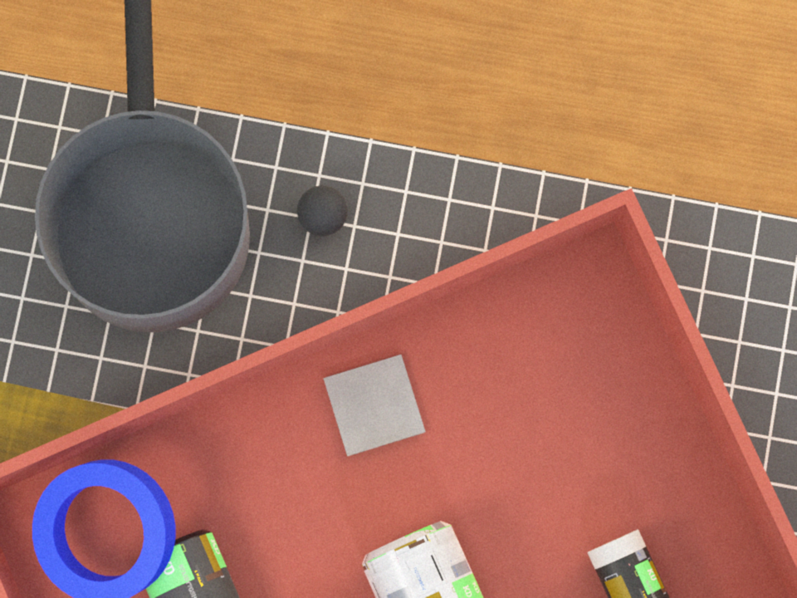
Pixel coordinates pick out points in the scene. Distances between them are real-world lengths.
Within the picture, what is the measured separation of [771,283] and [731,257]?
0.040 meters

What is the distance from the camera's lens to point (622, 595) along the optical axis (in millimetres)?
1643

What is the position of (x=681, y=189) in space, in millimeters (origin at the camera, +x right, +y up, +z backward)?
(349, 135, -2512)

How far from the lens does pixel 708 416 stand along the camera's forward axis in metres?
1.699

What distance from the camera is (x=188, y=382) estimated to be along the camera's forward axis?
5.352 ft

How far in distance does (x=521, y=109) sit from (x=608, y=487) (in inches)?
35.99

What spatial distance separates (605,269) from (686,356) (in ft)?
0.348

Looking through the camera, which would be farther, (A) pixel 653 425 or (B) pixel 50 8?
(B) pixel 50 8

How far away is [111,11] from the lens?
8.304ft

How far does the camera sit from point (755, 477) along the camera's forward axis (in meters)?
1.630

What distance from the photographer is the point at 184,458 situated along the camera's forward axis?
1693 millimetres

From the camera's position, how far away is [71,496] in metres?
1.616

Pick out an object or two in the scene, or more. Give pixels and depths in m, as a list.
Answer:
- pot [144,208]: 1.726 m
- ball [322,210]: 1.690 m

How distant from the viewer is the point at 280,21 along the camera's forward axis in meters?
2.534

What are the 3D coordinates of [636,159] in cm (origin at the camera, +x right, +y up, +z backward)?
(29.4, 17.3, -251.7)

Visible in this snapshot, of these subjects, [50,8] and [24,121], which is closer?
[24,121]

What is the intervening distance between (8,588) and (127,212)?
0.330 metres
